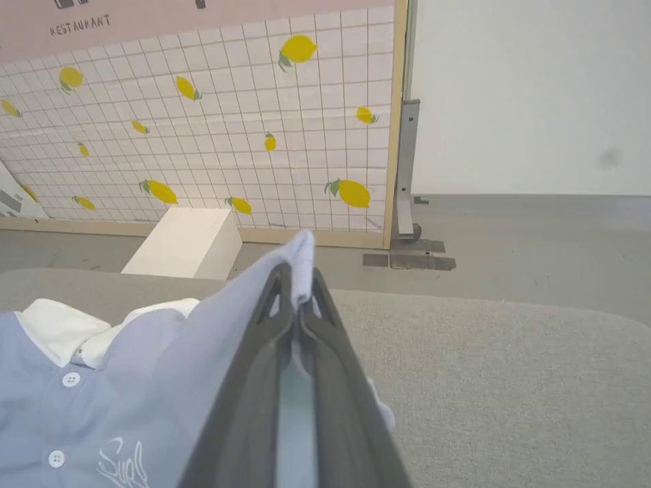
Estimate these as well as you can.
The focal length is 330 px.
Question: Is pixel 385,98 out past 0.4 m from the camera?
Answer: yes

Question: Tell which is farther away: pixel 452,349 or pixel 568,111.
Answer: pixel 568,111

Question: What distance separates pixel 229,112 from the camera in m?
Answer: 0.788 m

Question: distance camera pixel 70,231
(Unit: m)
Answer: 1.225 m

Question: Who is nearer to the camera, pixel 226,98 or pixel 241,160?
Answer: pixel 226,98

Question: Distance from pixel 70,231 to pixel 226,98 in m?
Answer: 0.967 m

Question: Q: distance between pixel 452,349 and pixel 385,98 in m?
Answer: 0.544 m

